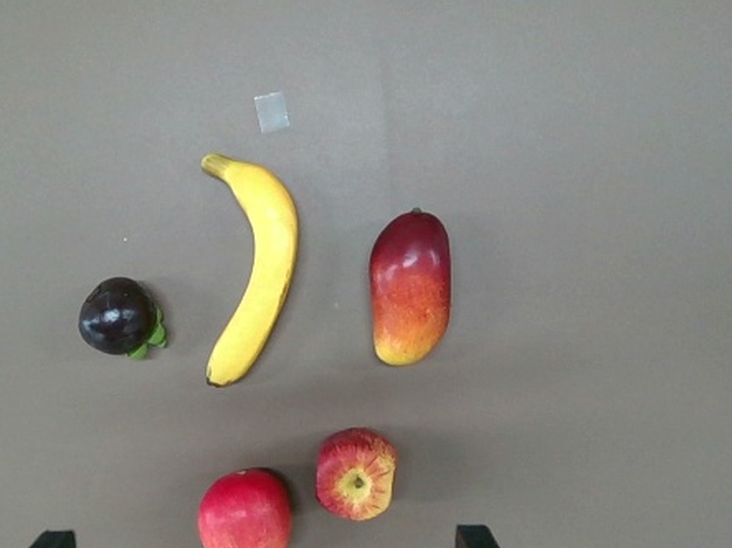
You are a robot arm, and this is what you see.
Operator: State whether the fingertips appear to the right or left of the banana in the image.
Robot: Right
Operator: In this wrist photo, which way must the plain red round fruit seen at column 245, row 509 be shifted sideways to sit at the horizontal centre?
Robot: Right
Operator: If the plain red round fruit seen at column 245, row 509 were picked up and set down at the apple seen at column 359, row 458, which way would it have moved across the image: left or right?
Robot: Right
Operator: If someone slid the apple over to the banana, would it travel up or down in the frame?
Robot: Up
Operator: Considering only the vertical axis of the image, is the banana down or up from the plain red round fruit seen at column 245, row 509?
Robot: Up
